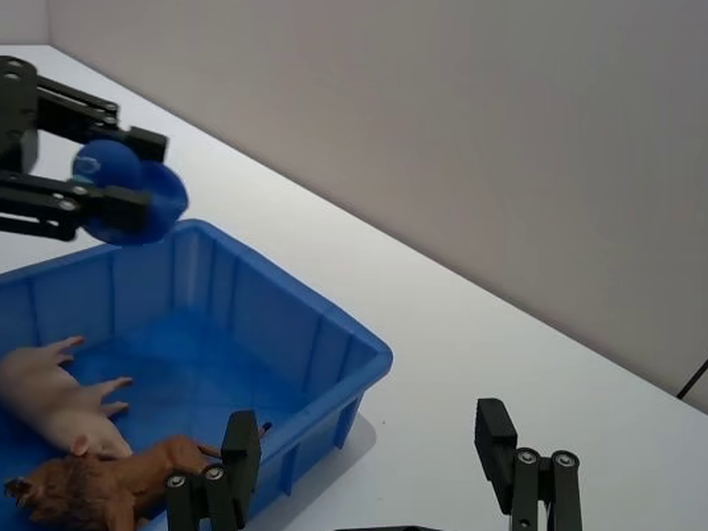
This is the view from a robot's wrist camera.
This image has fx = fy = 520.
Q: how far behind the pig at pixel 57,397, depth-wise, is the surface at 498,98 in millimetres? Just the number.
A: 201
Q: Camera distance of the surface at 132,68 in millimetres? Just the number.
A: 737
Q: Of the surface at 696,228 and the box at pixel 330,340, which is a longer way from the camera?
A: surface at 696,228
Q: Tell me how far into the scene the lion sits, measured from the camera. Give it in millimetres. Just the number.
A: 221
